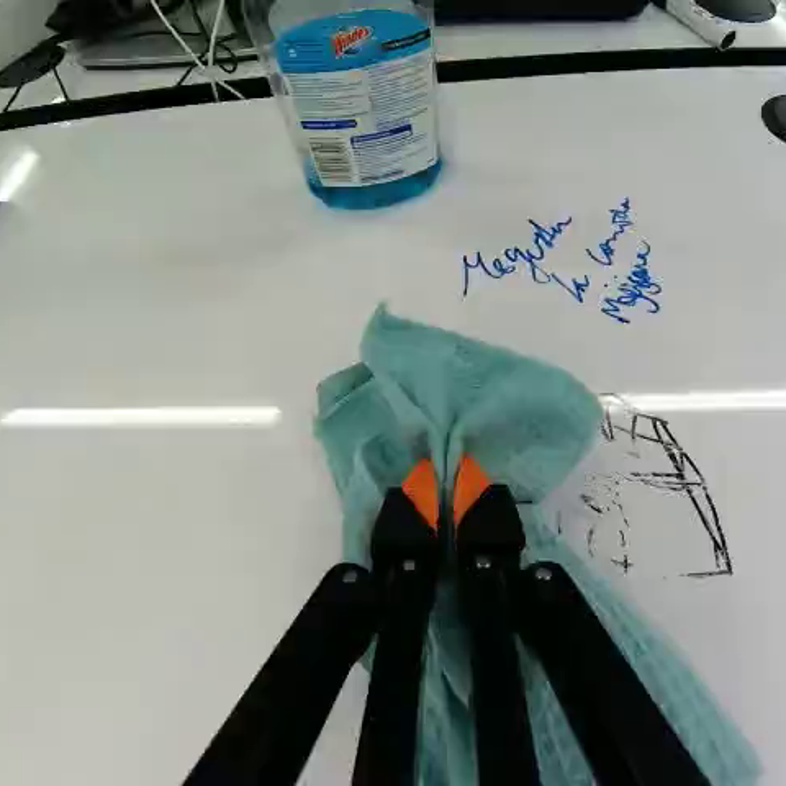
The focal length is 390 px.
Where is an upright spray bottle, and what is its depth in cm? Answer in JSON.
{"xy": [362, 115], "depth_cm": 25.4}
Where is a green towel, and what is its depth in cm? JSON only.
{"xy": [478, 393], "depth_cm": 18.0}
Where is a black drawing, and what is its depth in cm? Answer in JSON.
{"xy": [704, 516], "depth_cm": 21.1}
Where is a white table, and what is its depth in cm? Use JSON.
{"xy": [149, 297], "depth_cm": 28.9}
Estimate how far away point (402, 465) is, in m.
0.180
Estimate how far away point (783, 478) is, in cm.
21.7
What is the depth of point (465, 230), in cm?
30.5
